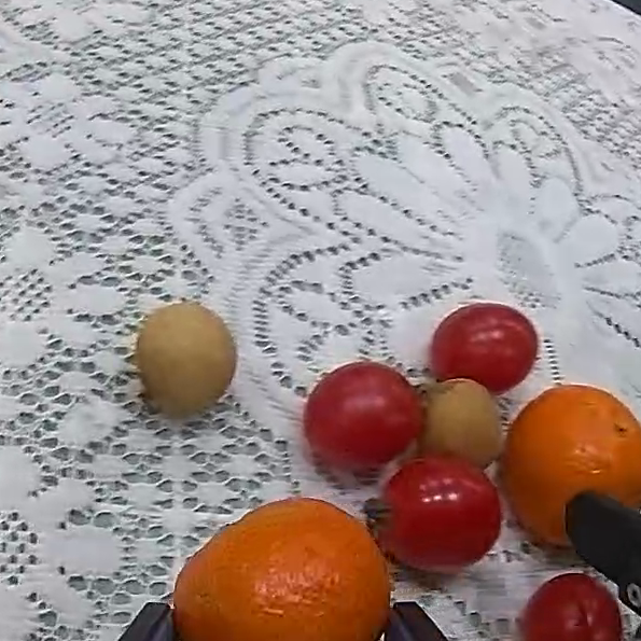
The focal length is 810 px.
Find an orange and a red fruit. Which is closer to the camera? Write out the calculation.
Orange: at (282, 599), depth: about 13.4 cm
Red fruit: at (437, 512), depth: about 19.5 cm
Depths: 13.4 < 19.5
Answer: orange
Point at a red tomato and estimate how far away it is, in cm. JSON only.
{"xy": [486, 342], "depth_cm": 23.0}
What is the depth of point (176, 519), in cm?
19.6
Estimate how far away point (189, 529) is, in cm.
19.6
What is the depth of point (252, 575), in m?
0.136
